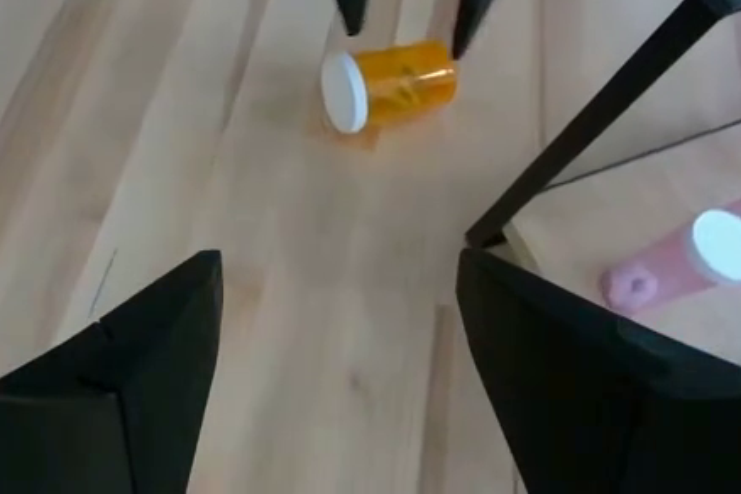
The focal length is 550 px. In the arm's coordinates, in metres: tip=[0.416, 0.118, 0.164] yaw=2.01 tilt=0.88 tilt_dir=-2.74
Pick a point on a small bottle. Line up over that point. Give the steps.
Small bottle: at (708, 256)
Spot straight below the gripper: (302, 403)
Offset right in the picture ≈ 0.136 m
Offset up in the picture ≈ 0.036 m
Picture right, in the arm's axes = (cos(yaw), sin(yaw)) = (cos(2.01), sin(2.01)) = (-0.425, 0.905)
Picture up, in the arm's axes = (-sin(yaw), cos(yaw)) = (-0.905, -0.425)
Move = offset right × picture right + offset up × picture up = 0.136 × (-0.425, 0.905) + 0.036 × (-0.905, -0.425) = (-0.090, 0.108) m
Target = tip + move = (0.416, 0.118) + (-0.090, 0.108) = (0.326, 0.226) m
Distance to move = √((-0.090)² + 0.108²) = 0.141 m
Lined up before the move (within 0.02 m)? 0.141 ≥ 0.02, so no
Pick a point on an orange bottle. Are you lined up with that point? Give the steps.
Orange bottle: at (389, 85)
Spot straight below the gripper: (302, 403)
Offset right in the picture ≈ 0.044 m
Offset up in the picture ≈ 0.157 m
Picture right, in the arm's axes = (cos(yaw), sin(yaw)) = (cos(2.01), sin(2.01)) = (-0.425, 0.905)
Picture up, in the arm's axes = (-sin(yaw), cos(yaw)) = (-0.905, -0.425)
Move = offset right × picture right + offset up × picture up = 0.044 × (-0.425, 0.905) + 0.157 × (-0.905, -0.425) = (-0.161, -0.027) m
Target = tip + move = (0.416, 0.118) + (-0.161, -0.027) = (0.255, 0.091) m
Distance to move = √((-0.161)² + (-0.027)²) = 0.163 m
Lined up (within 0.02 m)? 0.163 ≥ 0.02, so no
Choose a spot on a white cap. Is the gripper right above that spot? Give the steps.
White cap: at (340, 78)
Spot straight below the gripper: (302, 403)
Offset right in the picture ≈ 0.018 m
Offset up in the picture ≈ 0.160 m
Picture right, in the arm's axes = (cos(yaw), sin(yaw)) = (cos(2.01), sin(2.01)) = (-0.425, 0.905)
Picture up, in the arm's axes = (-sin(yaw), cos(yaw)) = (-0.905, -0.425)
Move = offset right × picture right + offset up × picture up = 0.018 × (-0.425, 0.905) + 0.160 × (-0.905, -0.425) = (-0.152, -0.052) m
Target = tip + move = (0.416, 0.118) + (-0.152, -0.052) = (0.264, 0.066) m
Distance to move = √((-0.152)² + (-0.052)²) = 0.161 m
Lined up (within 0.02 m)? 0.161 ≥ 0.02, so no
